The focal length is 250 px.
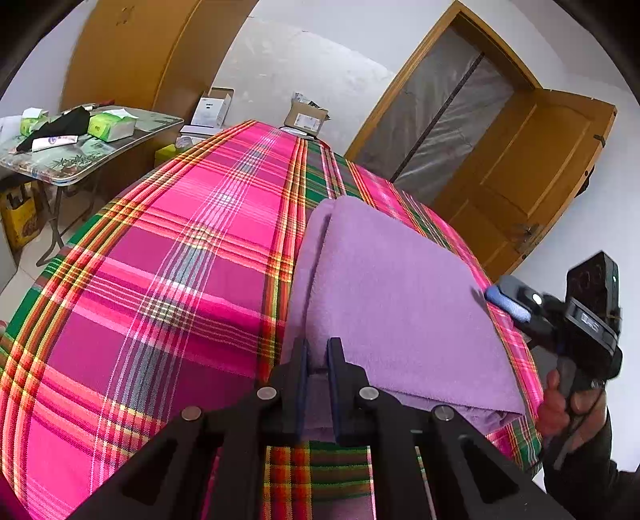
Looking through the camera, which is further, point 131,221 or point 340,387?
point 131,221

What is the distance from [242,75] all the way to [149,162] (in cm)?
73.8

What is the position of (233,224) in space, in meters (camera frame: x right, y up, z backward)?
(-0.072, 0.048, -0.198)

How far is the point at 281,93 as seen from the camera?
3.610 ft

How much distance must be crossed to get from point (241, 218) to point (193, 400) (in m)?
0.16

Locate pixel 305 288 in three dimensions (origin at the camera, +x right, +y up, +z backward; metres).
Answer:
(-0.009, -0.006, -0.176)

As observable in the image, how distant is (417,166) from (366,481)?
1944 millimetres

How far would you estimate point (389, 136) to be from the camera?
147.4cm

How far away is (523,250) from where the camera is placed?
0.82 meters

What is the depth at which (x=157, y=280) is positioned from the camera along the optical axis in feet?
0.41

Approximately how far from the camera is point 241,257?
0.579 ft

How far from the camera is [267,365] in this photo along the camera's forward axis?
0.13 meters

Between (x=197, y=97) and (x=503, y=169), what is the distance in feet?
6.09

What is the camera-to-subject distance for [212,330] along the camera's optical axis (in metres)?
0.13

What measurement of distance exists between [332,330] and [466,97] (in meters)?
2.04

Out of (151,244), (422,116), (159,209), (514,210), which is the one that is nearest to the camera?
(151,244)

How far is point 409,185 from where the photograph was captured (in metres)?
1.73

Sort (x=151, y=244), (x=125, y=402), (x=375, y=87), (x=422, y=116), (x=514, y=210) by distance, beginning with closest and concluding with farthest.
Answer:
(x=125, y=402)
(x=151, y=244)
(x=514, y=210)
(x=375, y=87)
(x=422, y=116)

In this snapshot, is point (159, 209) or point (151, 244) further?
point (159, 209)

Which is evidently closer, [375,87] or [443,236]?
[443,236]

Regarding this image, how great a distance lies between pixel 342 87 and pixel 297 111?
317 millimetres

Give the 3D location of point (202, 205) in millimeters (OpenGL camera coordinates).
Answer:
(-104, 67, -195)

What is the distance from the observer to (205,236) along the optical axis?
170 millimetres
